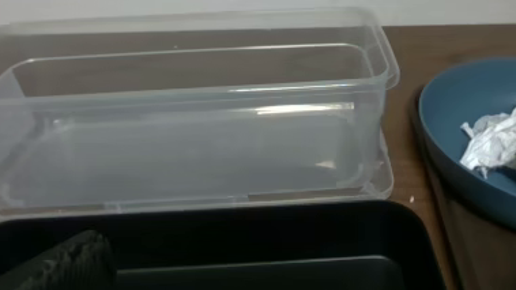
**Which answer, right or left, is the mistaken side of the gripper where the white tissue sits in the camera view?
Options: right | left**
left

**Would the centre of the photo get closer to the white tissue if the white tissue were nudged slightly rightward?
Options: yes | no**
no

